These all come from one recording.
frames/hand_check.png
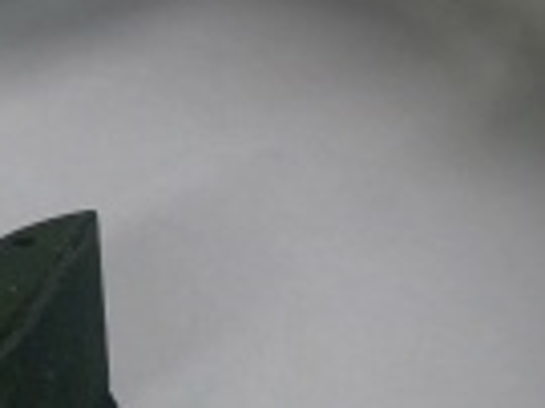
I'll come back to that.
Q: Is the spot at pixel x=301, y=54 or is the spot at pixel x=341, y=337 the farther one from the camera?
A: The spot at pixel x=301, y=54 is farther.
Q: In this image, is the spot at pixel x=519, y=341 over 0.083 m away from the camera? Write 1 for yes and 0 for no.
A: 1
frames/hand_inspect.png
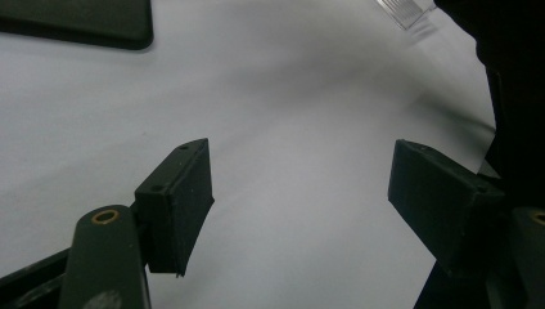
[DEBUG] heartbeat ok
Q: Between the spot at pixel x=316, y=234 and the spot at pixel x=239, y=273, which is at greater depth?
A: It would be the spot at pixel x=316, y=234.
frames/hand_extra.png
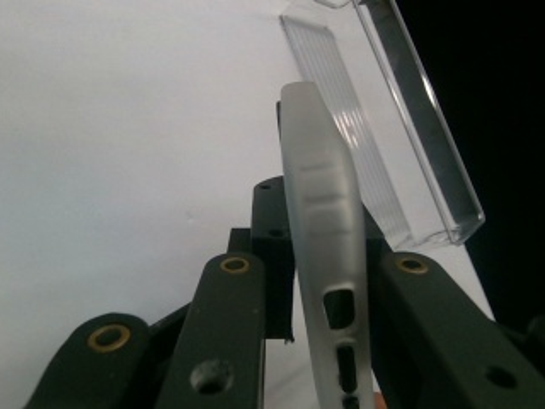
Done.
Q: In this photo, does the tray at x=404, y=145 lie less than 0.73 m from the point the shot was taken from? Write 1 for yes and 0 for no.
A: 1
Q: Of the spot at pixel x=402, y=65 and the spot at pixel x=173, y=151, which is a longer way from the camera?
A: The spot at pixel x=402, y=65, it's more distant.
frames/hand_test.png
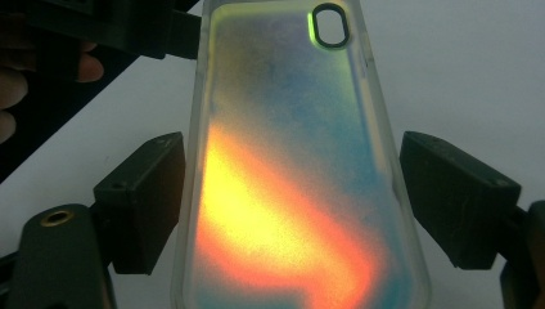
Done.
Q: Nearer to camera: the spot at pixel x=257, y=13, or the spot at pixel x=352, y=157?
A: That's the spot at pixel x=352, y=157.
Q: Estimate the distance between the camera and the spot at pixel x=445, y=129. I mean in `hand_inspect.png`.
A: About 0.298 m from the camera.
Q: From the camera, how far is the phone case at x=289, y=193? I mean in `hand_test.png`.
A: Its depth is about 0.082 m.
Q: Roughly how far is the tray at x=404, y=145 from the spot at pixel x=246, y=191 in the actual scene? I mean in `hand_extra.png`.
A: Straight line: 0.237 m.
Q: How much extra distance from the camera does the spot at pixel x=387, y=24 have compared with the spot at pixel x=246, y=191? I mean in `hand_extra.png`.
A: by 0.126 m
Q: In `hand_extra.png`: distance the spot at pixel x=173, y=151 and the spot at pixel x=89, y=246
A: Straight line: 0.077 m.
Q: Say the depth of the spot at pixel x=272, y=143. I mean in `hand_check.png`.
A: 0.205 m.
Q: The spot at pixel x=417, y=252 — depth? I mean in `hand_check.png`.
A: 0.207 m or so.
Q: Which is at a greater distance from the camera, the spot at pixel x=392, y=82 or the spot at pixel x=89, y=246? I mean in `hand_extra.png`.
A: The spot at pixel x=392, y=82 is the farther one.
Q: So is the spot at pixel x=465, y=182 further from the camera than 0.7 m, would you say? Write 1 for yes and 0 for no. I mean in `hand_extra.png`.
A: 0
